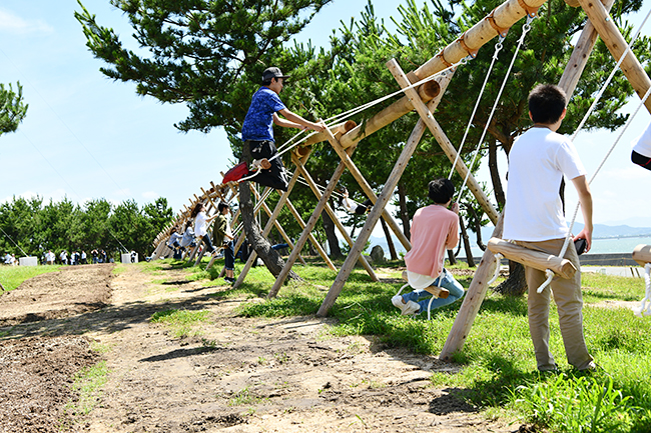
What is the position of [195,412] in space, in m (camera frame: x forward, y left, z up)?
(3.23, 0.89, -1.34)

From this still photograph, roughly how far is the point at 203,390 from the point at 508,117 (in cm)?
777

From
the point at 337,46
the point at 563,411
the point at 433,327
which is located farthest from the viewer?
the point at 337,46

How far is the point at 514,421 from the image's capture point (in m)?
2.52

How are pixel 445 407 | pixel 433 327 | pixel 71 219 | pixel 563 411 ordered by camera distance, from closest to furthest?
pixel 563 411, pixel 445 407, pixel 433 327, pixel 71 219

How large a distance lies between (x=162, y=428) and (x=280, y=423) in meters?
0.76

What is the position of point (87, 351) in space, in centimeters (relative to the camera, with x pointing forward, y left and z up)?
(515, 259, -147)

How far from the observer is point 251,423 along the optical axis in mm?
2975

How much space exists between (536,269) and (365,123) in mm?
4565

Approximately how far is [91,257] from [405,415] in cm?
6759

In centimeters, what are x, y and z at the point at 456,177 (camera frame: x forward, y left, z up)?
(1938, -536, 160)

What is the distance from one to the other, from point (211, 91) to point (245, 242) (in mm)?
6700

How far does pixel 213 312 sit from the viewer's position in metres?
7.34

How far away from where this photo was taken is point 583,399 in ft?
8.27

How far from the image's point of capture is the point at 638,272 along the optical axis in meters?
18.4

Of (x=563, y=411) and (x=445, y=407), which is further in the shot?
(x=445, y=407)

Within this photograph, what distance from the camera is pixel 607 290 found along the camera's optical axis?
10.1m

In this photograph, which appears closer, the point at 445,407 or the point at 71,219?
the point at 445,407

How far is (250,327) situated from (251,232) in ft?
12.9

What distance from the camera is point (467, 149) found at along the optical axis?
11430 mm

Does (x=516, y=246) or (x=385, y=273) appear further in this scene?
(x=385, y=273)

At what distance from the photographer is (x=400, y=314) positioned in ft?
18.5

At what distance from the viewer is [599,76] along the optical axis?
8977 millimetres
